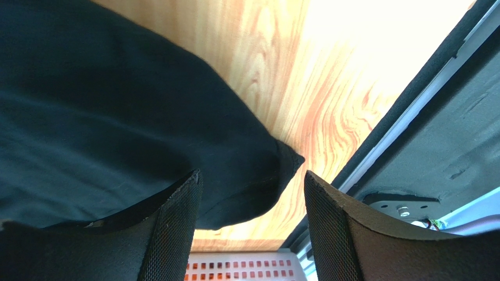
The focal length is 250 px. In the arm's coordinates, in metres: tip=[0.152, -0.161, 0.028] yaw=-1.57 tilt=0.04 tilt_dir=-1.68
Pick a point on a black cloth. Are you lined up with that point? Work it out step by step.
Black cloth: at (124, 115)
Where the gripper would land: (251, 157)
Offset right in the picture: about -0.062 m
Offset up in the picture: about 0.041 m
Picture right, in the arm's axes = (cos(yaw), sin(yaw)) = (cos(-1.57), sin(-1.57)) = (0.001, -1.000)
Picture up, in the arm's axes = (-sin(yaw), cos(yaw)) = (1.000, 0.001)
Move = offset right * picture right + offset up * picture up = -0.062 * (0.001, -1.000) + 0.041 * (1.000, 0.001) = (0.041, 0.062) m
Target = tip + move = (0.152, -0.161) + (0.041, 0.062) = (0.193, -0.099) m
Length of the move = sqrt(0.041^2 + 0.062^2) = 0.074 m
Lined up (within 0.02 m)? 0.074 >= 0.02, so no
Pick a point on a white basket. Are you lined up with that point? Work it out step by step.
White basket: at (273, 266)
Where the gripper would land: (251, 157)
Offset right in the picture: about 0.030 m
Offset up in the picture: about -0.236 m
Picture right, in the arm's axes = (cos(yaw), sin(yaw)) = (cos(-1.57), sin(-1.57)) = (0.001, -1.000)
Picture up, in the arm's axes = (-sin(yaw), cos(yaw)) = (1.000, 0.001)
Move = offset right * picture right + offset up * picture up = 0.030 * (0.001, -1.000) + (-0.236) * (1.000, 0.001) = (-0.236, -0.030) m
Target = tip + move = (0.152, -0.161) + (-0.236, -0.030) = (-0.084, -0.191) m
Length of the move = sqrt((-0.236)^2 + (-0.030)^2) = 0.238 m
Lined up (within 0.02 m)? 0.238 >= 0.02, so no
